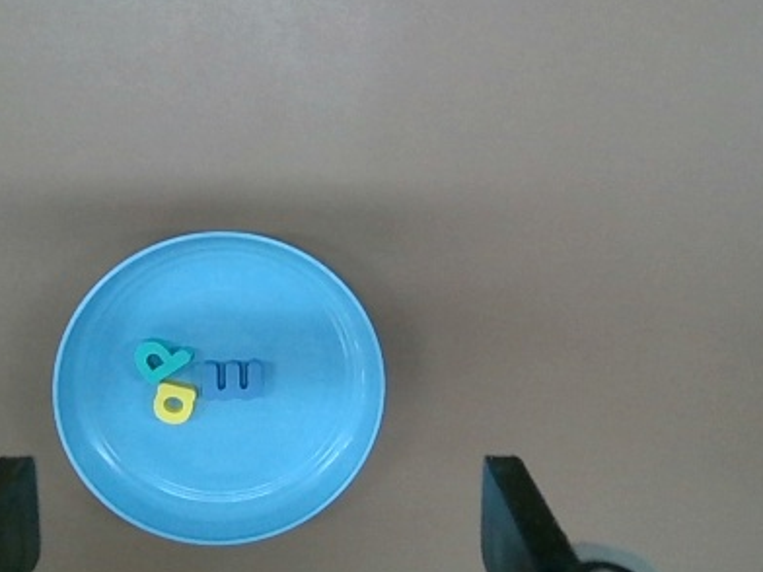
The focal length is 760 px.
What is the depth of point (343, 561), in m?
0.50
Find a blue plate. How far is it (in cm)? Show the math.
Location: (267, 450)
Opposite edges: (105, 502), (333, 275)
Apparent size = √((333 - 105)² + (502 - 275)²) = 322 px
True size ≈ 19.5 cm
Depth = focal length × true size / apparent size = 760 × 19.5 / 322 = 46.0 cm
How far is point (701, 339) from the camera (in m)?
0.50
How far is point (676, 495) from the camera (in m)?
0.52
